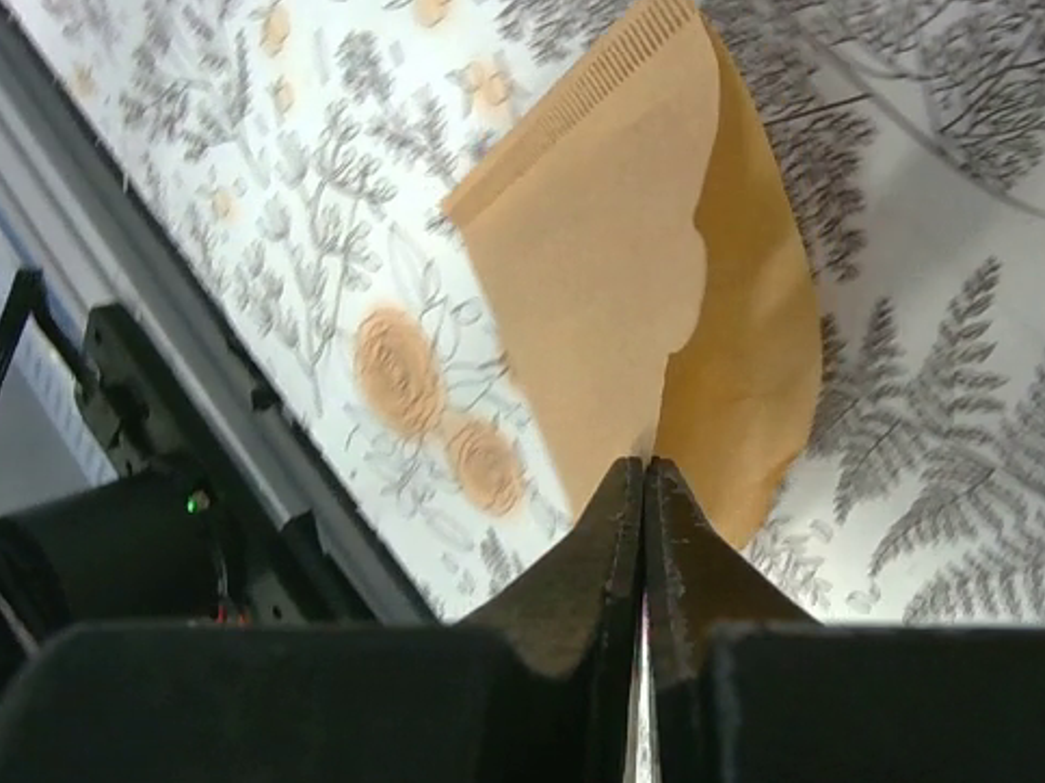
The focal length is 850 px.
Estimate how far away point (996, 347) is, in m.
0.151
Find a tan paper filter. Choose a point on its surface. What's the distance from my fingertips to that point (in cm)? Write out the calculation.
Where the fingertips would meet: pixel (641, 483), depth: about 14.9 cm
Tan paper filter: pixel (626, 223), depth: about 14.8 cm
Ahead = object depth - fingertip depth = 14.8 - 14.9 = -0.1 cm
Right of the fingertips: about -0.3 cm
Down from the fingertips: about -4.5 cm
Straight-line distance = sqrt(ahead^2 + right^2 + down^2) = sqrt((-0.1)^2 + (-0.3)^2 + (-4.5)^2) = 4.5 cm
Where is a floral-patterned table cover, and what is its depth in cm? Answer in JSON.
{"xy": [1039, 72], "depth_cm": 13.7}
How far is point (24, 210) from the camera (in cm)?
38.3
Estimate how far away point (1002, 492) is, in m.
0.156
